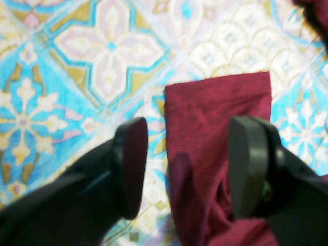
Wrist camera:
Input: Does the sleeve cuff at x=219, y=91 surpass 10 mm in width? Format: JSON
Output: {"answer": true}
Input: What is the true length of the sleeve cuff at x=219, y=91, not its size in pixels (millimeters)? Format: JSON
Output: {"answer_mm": 98}
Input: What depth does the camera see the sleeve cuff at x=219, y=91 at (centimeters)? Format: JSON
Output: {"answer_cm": 21.5}
